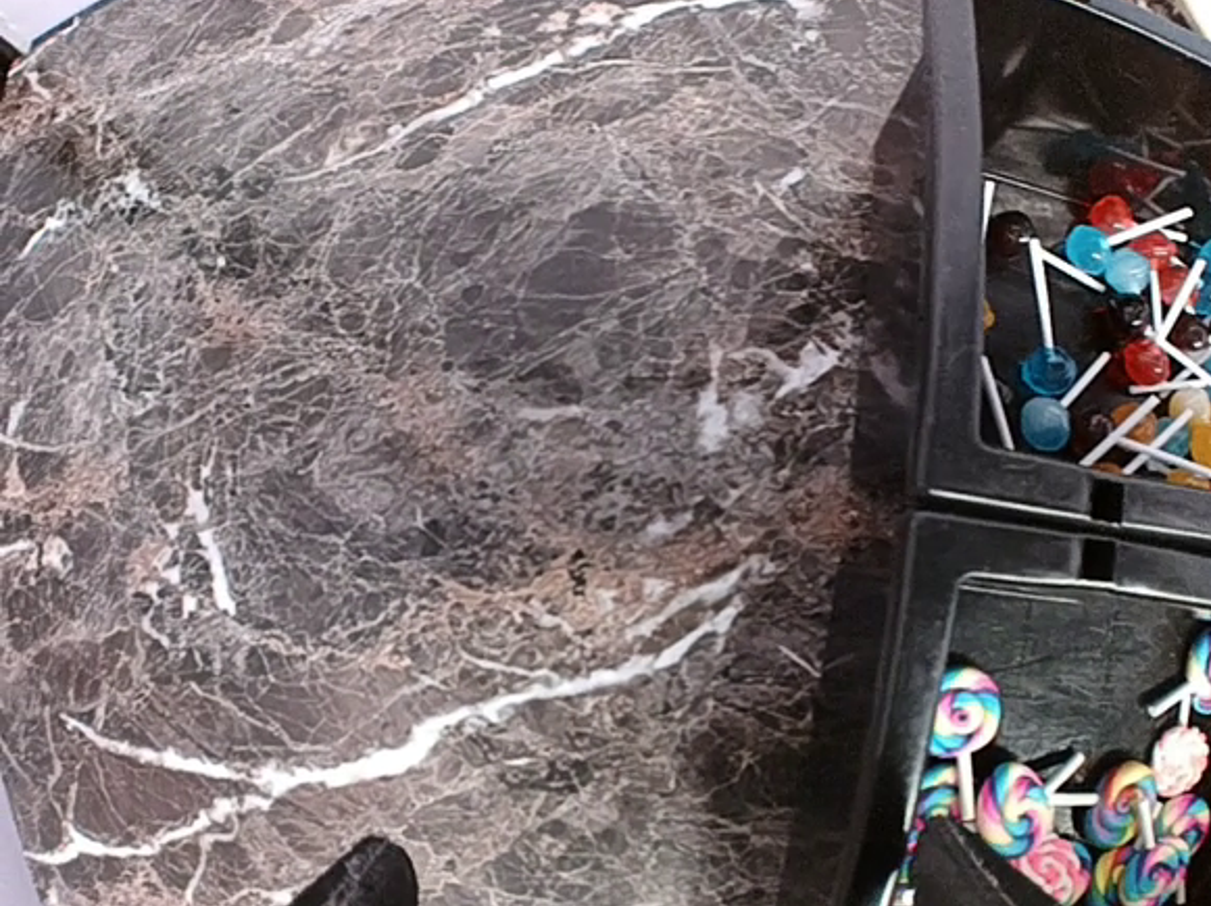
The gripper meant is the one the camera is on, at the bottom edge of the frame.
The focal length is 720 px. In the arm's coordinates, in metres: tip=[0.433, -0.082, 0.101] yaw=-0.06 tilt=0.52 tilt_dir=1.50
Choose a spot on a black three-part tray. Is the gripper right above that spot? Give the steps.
Black three-part tray: pixel (1030, 567)
Going straight down, the gripper lands at: (661, 736)
Error right in the picture ~ 0.059 m
Error up in the picture ~ 0.043 m
Picture right, in the arm's axes = (cos(yaw), sin(yaw)) = (cos(-0.06), sin(-0.06)) = (0.998, -0.060)
Picture up, in the arm's axes = (-sin(yaw), cos(yaw)) = (0.060, 0.998)
Move = error right * picture right + error up * picture up = 0.059 * (0.998, -0.060) + 0.043 * (0.060, 0.998) = (0.061, 0.039) m
Target = tip + move = (0.433, -0.082) + (0.061, 0.039) = (0.494, -0.043) m
Length of the move = sqrt(0.061**2 + 0.039**2) = 0.072 m
Lined up (within 0.02 m)? 0.072 >= 0.02, so no
